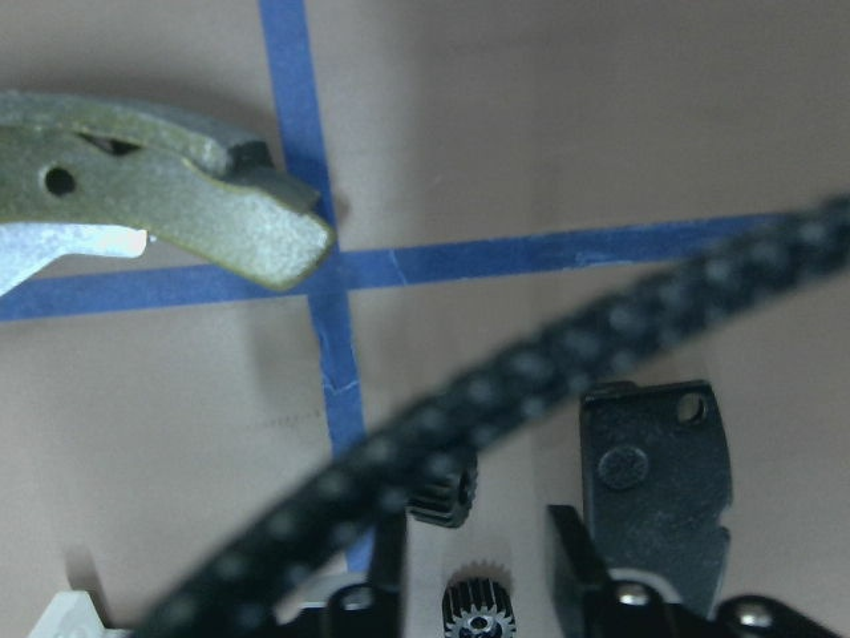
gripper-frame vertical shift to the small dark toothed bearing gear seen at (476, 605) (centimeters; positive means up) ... -3.0
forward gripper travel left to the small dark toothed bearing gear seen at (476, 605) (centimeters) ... 2.1
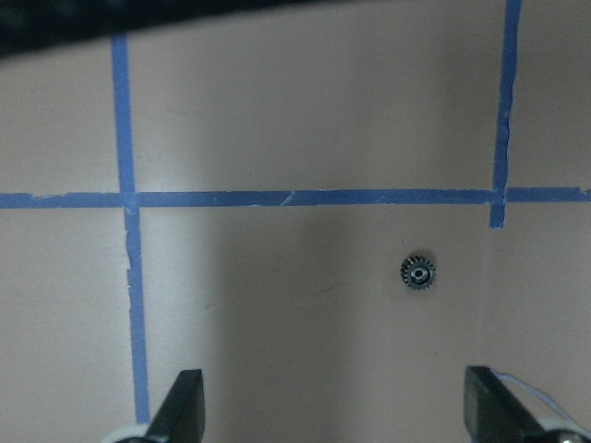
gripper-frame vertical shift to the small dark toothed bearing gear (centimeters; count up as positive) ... +1.0
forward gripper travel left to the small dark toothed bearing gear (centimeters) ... 13.3
